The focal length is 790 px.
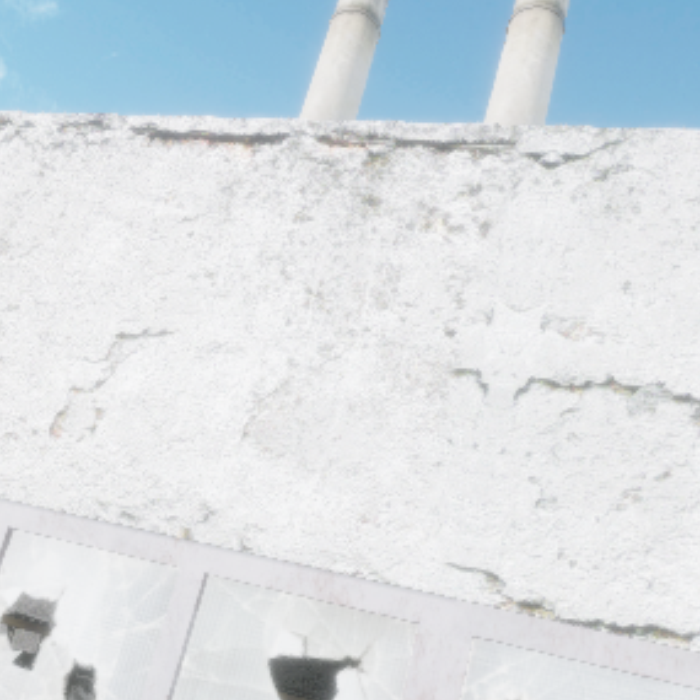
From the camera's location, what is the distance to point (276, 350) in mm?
4582

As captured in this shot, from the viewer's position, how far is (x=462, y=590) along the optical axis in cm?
376

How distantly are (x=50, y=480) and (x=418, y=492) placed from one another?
2.15m

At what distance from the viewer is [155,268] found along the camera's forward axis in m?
5.01

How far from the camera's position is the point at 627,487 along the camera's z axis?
3.89 metres

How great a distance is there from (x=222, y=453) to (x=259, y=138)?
216 cm

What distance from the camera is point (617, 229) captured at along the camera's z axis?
4584 mm

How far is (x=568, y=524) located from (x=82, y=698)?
17.0 metres

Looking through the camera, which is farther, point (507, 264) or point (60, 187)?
point (60, 187)

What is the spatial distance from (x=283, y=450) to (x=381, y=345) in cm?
80

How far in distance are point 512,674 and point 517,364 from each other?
1821 centimetres

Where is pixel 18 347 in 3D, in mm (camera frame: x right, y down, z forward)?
(-2120, -14, 4913)

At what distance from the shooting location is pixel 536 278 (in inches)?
178

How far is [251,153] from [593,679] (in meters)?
16.4

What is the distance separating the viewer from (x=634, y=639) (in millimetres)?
3571

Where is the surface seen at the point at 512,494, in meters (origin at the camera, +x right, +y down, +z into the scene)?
(0.80, 0.74, 3.96)

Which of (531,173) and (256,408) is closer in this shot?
(256,408)

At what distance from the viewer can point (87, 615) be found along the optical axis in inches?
743

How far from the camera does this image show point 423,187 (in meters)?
4.94

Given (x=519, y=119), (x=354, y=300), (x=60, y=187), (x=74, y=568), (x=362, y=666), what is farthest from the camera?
(x=519, y=119)

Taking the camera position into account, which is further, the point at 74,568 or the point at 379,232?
the point at 74,568

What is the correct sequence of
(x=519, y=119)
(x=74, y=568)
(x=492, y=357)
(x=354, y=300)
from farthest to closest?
(x=519, y=119)
(x=74, y=568)
(x=354, y=300)
(x=492, y=357)

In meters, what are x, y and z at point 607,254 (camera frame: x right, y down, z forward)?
(1.34, -0.46, 4.52)
